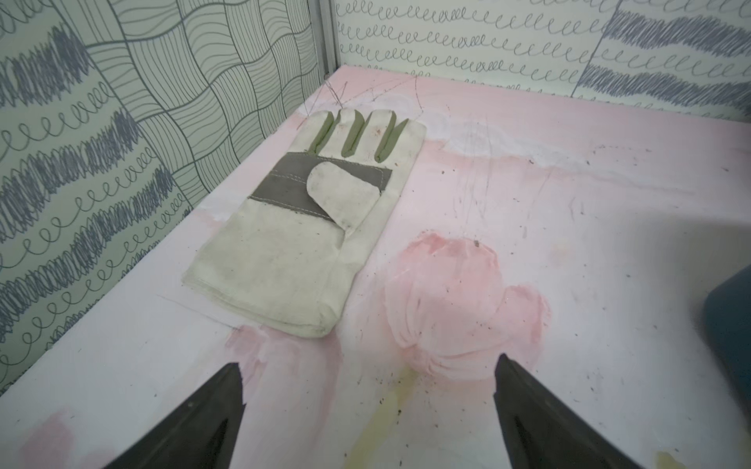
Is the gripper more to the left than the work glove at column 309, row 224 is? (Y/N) N
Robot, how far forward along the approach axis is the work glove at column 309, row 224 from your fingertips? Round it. Roughly 14 cm
